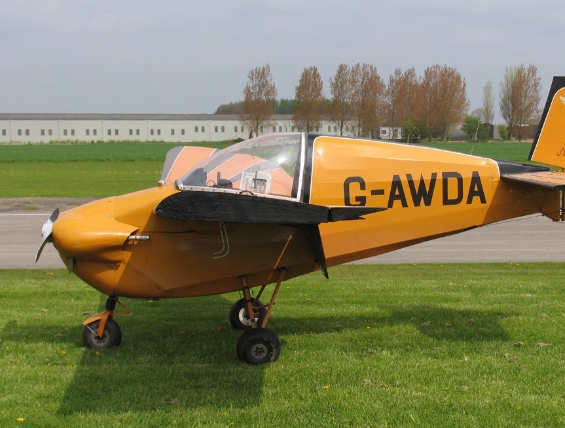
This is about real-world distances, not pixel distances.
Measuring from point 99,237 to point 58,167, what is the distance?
42156 millimetres

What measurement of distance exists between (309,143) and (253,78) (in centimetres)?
6232

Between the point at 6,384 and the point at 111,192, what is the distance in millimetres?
20694

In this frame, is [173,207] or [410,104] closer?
[173,207]

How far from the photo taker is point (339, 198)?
7.48m

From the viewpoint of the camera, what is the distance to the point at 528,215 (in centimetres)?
838

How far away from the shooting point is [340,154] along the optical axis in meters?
7.62

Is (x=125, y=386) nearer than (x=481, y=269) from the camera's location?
Yes

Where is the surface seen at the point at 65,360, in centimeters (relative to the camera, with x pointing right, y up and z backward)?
(-233, -157, -753)

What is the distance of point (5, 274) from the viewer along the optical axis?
12915 millimetres

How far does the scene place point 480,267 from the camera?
1320 centimetres

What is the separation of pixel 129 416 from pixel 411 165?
160 inches

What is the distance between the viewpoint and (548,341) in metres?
7.85

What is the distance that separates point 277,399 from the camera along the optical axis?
6.33 m

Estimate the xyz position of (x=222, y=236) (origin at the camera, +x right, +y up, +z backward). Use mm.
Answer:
(-627, -236, -7249)

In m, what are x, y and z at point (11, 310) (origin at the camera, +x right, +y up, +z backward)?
(-3.72, -1.33, -9.66)

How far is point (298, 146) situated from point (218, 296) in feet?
13.1

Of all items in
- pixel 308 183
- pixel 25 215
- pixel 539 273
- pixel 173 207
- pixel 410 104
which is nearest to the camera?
pixel 173 207

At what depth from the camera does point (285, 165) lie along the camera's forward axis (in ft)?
24.1

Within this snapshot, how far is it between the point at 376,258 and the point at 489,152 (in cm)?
5525

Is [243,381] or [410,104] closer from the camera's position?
[243,381]

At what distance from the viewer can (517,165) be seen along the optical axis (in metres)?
8.18

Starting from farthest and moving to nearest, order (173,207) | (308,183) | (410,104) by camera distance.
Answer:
(410,104) → (308,183) → (173,207)
